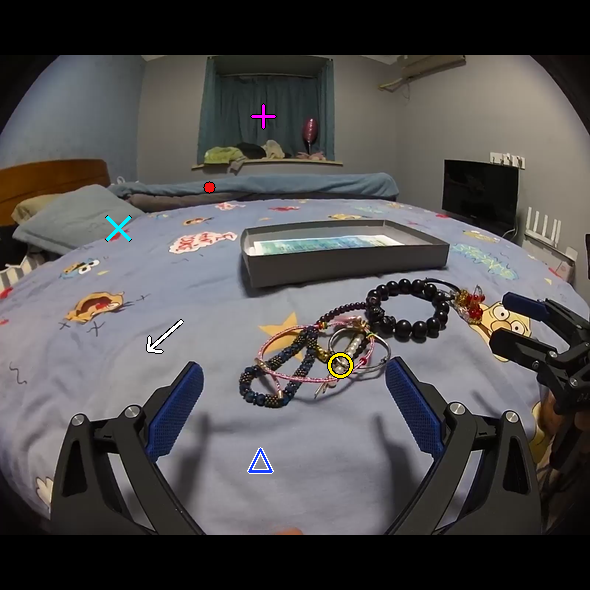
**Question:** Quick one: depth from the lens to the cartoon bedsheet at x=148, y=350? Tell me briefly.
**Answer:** About 14.9 centimeters from the camera.

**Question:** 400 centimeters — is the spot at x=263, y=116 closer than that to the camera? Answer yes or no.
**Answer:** Yes.

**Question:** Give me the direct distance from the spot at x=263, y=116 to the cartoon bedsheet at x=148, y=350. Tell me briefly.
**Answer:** approx 315.0 centimeters

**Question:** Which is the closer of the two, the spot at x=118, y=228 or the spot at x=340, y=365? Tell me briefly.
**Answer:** The spot at x=340, y=365, it seems.

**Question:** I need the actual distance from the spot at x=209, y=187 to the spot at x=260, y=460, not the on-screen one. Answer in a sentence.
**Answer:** I get 129.6 centimeters.

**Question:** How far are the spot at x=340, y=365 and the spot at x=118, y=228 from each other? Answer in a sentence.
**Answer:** I get 96.2 centimeters.

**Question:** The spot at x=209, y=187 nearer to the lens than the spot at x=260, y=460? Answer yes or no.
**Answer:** No.

